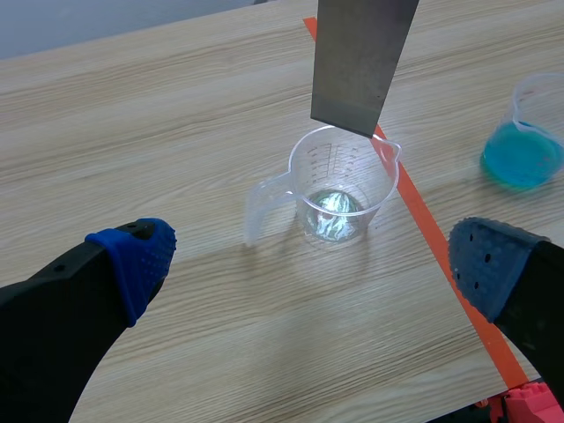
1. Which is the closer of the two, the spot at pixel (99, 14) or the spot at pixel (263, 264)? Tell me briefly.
The spot at pixel (263, 264) is in front.
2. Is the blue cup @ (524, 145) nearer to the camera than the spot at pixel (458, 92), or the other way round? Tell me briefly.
The blue cup @ (524, 145) is in front.
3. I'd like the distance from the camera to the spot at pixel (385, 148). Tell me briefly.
I'd estimate 0.305 m.
